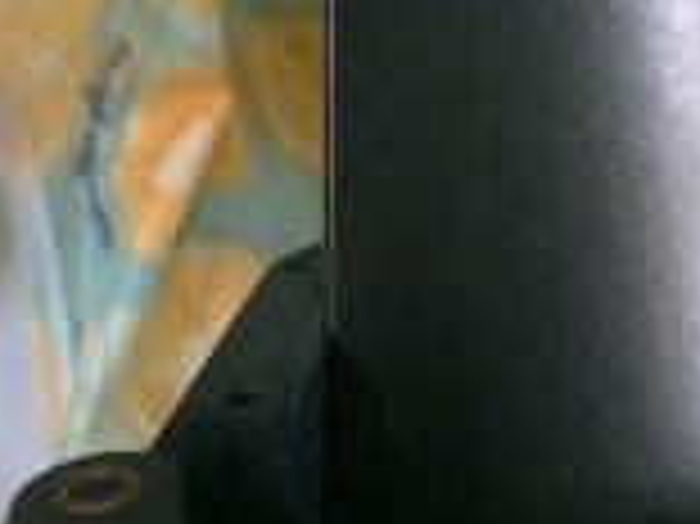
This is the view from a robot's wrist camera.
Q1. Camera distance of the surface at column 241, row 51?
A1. 21.6 centimeters.

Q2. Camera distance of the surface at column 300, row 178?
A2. 23.7 centimeters.

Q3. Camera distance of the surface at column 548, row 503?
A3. 8.0 centimeters.

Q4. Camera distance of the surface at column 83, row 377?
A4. 21.1 centimeters.

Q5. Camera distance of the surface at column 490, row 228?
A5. 8.3 centimeters.

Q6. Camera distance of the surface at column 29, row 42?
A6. 19.0 centimeters.

